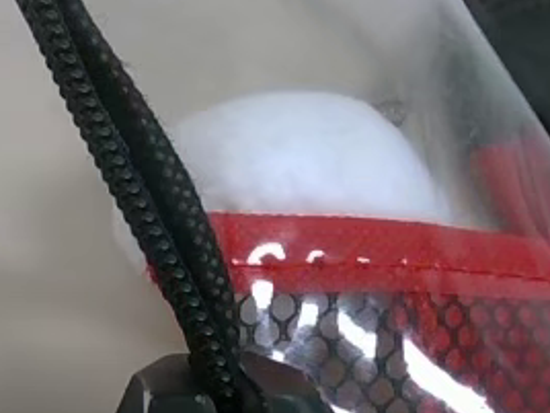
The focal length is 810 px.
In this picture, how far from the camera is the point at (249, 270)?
10.6 centimeters

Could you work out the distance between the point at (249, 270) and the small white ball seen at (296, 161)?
2.5 centimeters

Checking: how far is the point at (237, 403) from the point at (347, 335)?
3.6 centimeters

